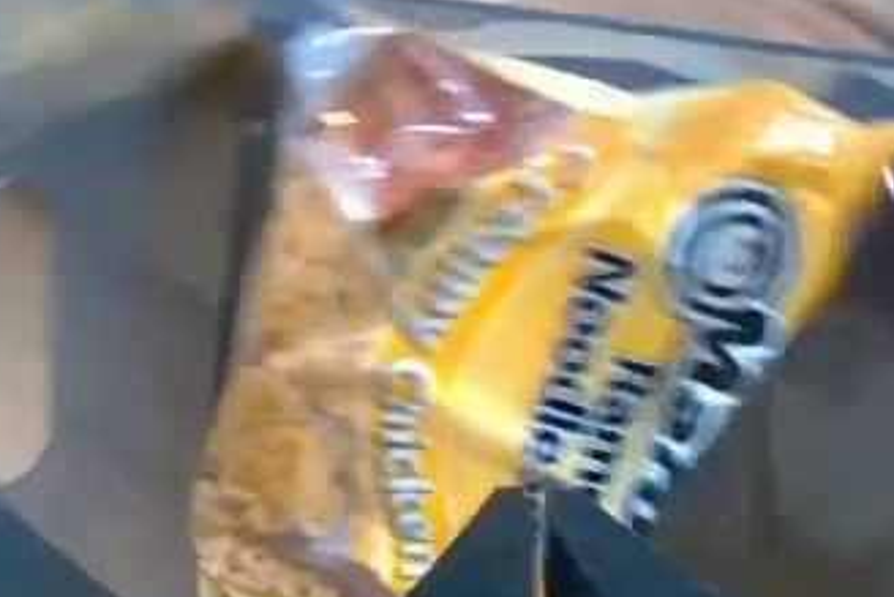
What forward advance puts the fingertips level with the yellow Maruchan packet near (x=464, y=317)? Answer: 4.1 cm.
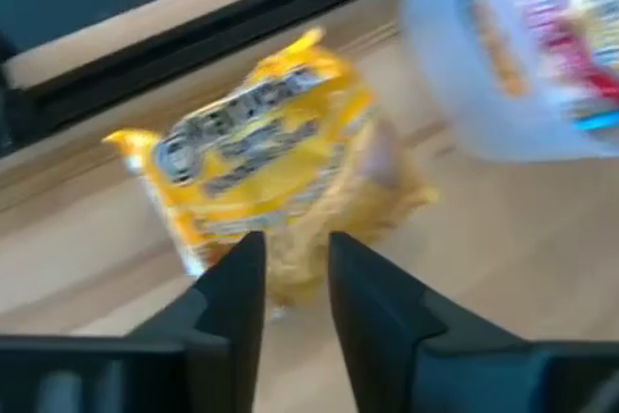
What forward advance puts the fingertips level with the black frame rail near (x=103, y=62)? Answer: 11.9 cm.
